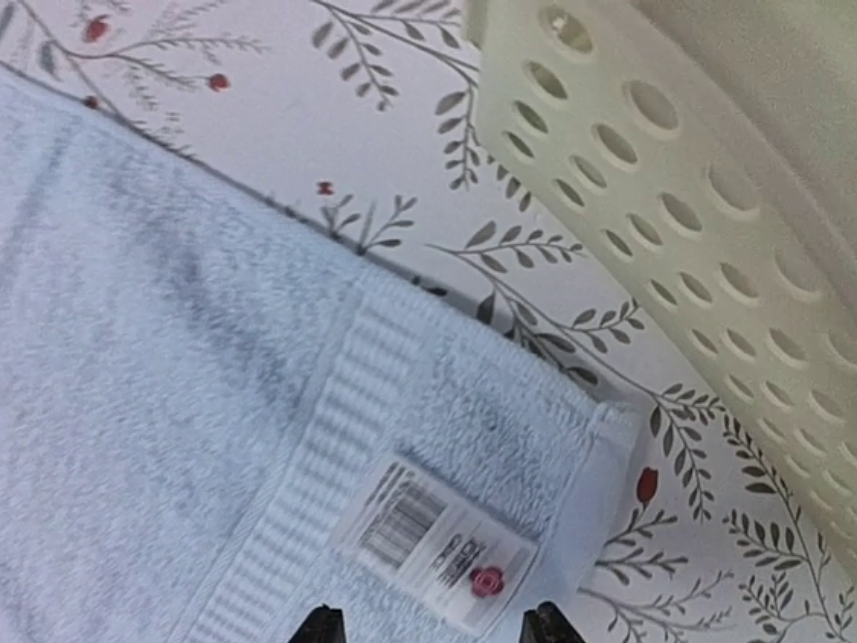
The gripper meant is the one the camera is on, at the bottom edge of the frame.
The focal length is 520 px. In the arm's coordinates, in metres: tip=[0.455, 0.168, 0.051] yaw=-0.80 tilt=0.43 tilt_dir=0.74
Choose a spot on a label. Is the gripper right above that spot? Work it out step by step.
Label: at (409, 526)
Going straight down, the gripper lands at: (430, 562)
Error right in the picture ≈ -0.005 m
Error up in the picture ≈ 0.011 m
Picture right, in the arm's axes = (cos(yaw), sin(yaw)) = (cos(-0.80), sin(-0.80)) = (0.697, -0.717)
Picture up, in the arm's axes = (-sin(yaw), cos(yaw)) = (0.717, 0.697)
Move = error right × picture right + error up × picture up = -0.005 × (0.697, -0.717) + 0.011 × (0.717, 0.697) = (0.004, 0.011) m
Goal = tip + move = (0.455, 0.168) + (0.004, 0.011) = (0.459, 0.179) m
Distance to move = √(0.004² + 0.011²) = 0.012 m
Lined up (within 0.02 m)? 0.012 < 0.02, so yes
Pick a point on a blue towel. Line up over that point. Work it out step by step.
Blue towel: at (177, 380)
Going straight down, the gripper lands at: (430, 562)
Error right in the picture ≈ -0.065 m
Error up in the picture ≈ 0.049 m
Picture right, in the arm's axes = (cos(yaw), sin(yaw)) = (cos(-0.80), sin(-0.80)) = (0.697, -0.717)
Picture up, in the arm's axes = (-sin(yaw), cos(yaw)) = (0.717, 0.697)
Move = error right × picture right + error up × picture up = -0.065 × (0.697, -0.717) + 0.049 × (0.717, 0.697) = (-0.010, 0.081) m
Goal = tip + move = (0.455, 0.168) + (-0.010, 0.081) = (0.445, 0.249) m
Distance to move = √((-0.010)² + 0.081²) = 0.082 m
Lined up before the move (within 0.02 m)? 0.082 ≥ 0.02, so no
